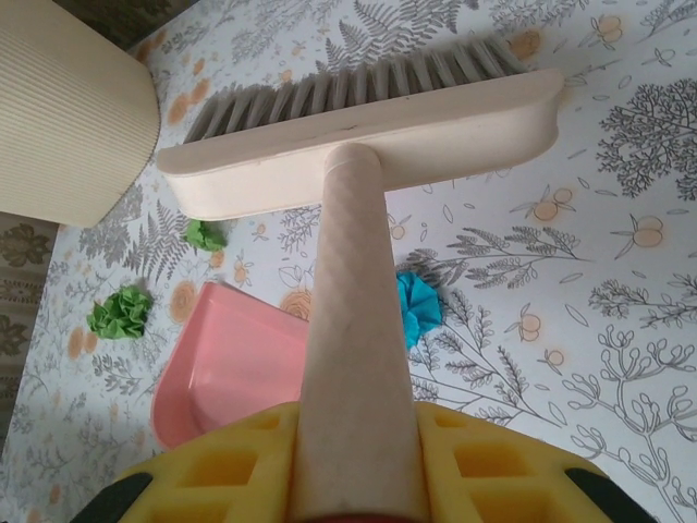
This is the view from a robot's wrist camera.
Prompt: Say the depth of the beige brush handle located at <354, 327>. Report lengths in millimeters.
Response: The range from the camera to the beige brush handle located at <354, 327> is 88 mm.

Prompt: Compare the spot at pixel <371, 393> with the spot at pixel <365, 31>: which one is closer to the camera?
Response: Looking at the spot at pixel <371, 393> and the spot at pixel <365, 31>, the camera sits closer to the spot at pixel <371, 393>.

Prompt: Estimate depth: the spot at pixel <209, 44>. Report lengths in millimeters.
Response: The distance between the lens and the spot at pixel <209, 44> is 485 mm.

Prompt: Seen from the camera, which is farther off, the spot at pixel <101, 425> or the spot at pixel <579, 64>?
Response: Of the pair the spot at pixel <101, 425> and the spot at pixel <579, 64>, the one farther out is the spot at pixel <101, 425>.

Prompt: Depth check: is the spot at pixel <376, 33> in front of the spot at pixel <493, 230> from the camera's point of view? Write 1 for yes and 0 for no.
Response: 0

